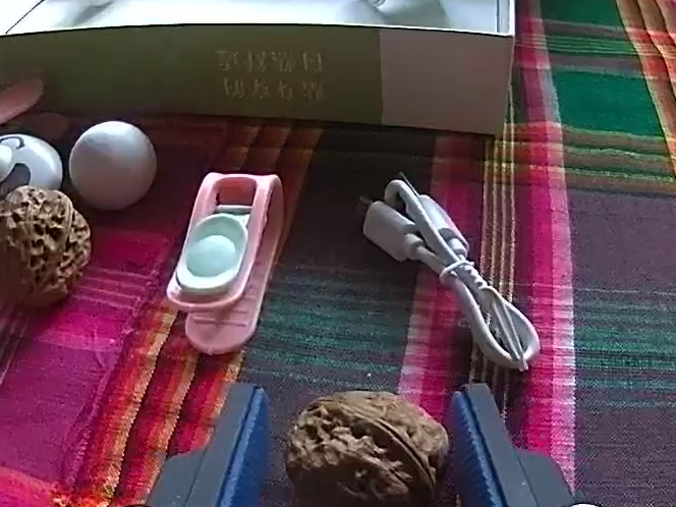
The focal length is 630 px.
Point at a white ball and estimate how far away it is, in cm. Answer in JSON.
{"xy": [112, 163], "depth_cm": 16.7}
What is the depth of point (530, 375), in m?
0.135
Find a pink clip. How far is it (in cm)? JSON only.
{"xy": [219, 263], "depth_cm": 13.3}
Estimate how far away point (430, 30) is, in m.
0.165
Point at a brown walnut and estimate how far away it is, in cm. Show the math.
Location: (365, 450)
Opposite edges: (282, 453), (446, 474)
Size in the image = √((446 − 282)² + (474 − 453)²) = 165 px
Physical size ≈ 2.9 cm
Distance from the camera = focal length × physical size / size in the image = 630 × 2.9 / 165 = 11.1 cm
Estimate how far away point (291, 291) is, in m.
0.155
